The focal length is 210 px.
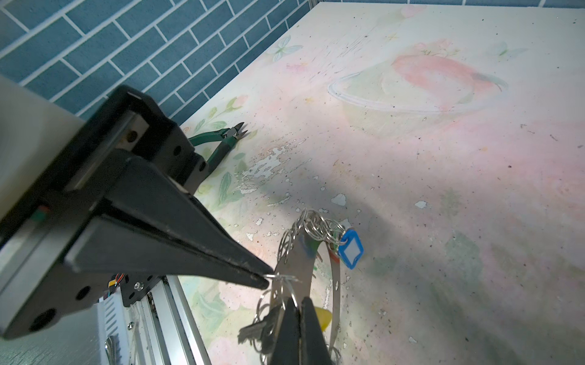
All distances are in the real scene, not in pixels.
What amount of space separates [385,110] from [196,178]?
321mm

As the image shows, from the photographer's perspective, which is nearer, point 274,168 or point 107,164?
point 107,164

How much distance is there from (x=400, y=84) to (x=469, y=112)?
11.7 cm

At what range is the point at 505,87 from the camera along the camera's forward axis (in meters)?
0.293

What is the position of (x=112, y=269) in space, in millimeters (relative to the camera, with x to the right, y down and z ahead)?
(-66, 26, 74)

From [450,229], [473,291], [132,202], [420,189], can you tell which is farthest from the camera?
[420,189]

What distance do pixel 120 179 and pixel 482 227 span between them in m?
0.306

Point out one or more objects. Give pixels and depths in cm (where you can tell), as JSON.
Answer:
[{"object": "tabletop", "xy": [443, 158], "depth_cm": 27.2}, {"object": "keyring", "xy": [296, 258]}]

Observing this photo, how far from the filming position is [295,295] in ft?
0.378

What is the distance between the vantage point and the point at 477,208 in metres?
0.232

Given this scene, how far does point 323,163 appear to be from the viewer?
1.093 ft

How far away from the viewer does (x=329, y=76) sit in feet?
1.439

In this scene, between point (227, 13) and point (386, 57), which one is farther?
point (227, 13)

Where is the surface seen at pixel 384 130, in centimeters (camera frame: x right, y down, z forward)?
(13.7, -8.9, 32.4)

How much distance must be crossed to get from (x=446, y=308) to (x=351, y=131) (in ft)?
0.831

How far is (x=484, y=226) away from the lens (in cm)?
22.2

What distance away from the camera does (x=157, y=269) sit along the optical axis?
8.2cm

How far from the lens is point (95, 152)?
3.17 inches
